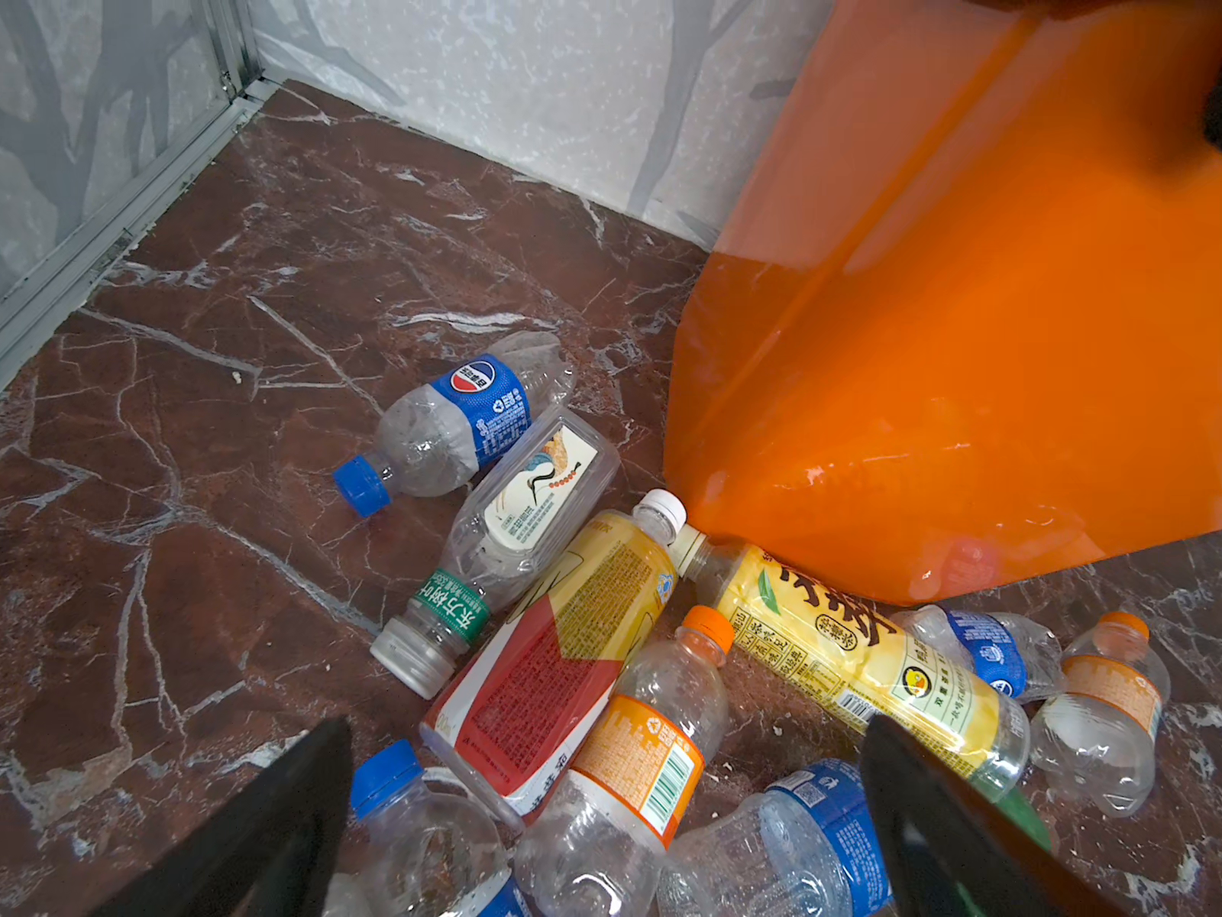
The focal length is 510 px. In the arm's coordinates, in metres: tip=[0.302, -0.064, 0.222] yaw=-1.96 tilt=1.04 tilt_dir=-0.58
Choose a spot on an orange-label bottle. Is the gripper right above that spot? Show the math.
Orange-label bottle: at (641, 763)
Going straight down, the gripper lands at: (489, 776)
Gap right in the picture ≈ 0.071 m
Gap up in the picture ≈ 0.005 m
Picture right, in the arm's axes = (cos(yaw), sin(yaw)) = (cos(-1.96), sin(-1.96)) = (-0.379, -0.925)
Picture up, in the arm's axes = (-sin(yaw), cos(yaw)) = (0.925, -0.379)
Move = gap right × picture right + gap up × picture up = 0.071 × (-0.379, -0.925) + 0.005 × (0.925, -0.379) = (-0.022, -0.068) m
Goal = tip + move = (0.302, -0.064) + (-0.022, -0.068) = (0.280, -0.132) m
Distance to move = √((-0.022)² + (-0.068)²) = 0.071 m
Lined up (within 0.02 m)? 0.071 ≥ 0.02, so no
